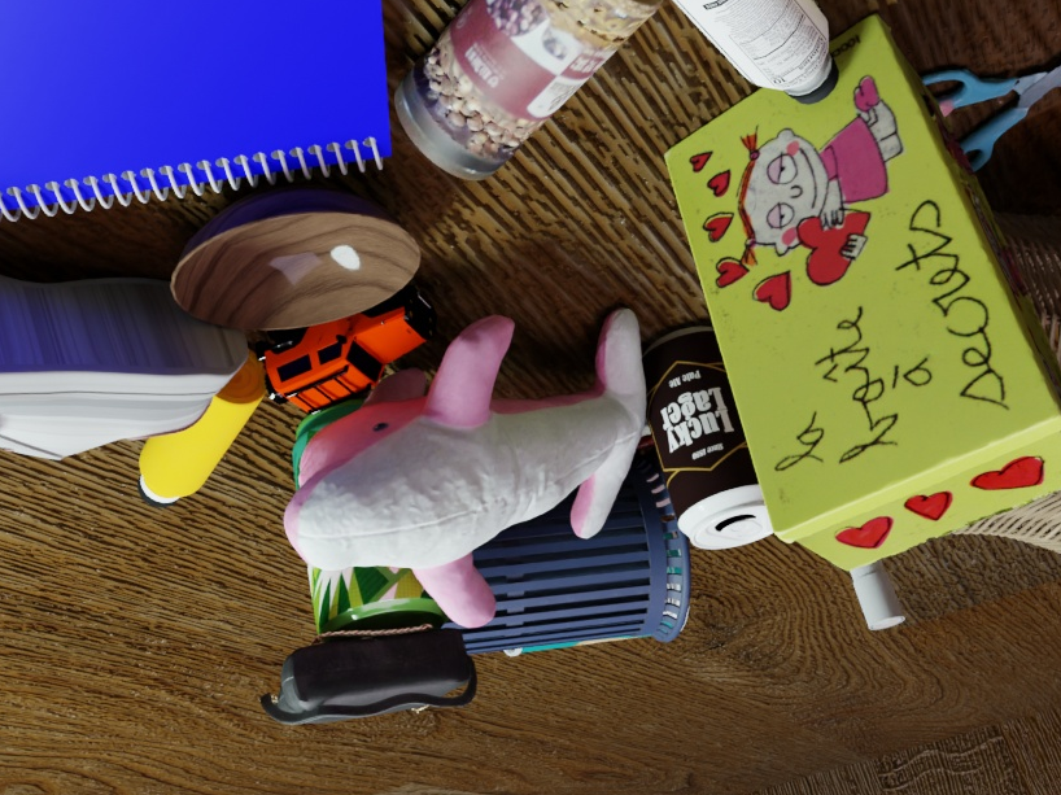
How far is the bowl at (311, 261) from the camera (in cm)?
57.3
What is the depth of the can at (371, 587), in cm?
75.2
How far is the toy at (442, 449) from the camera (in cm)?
69.5
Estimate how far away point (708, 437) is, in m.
0.711
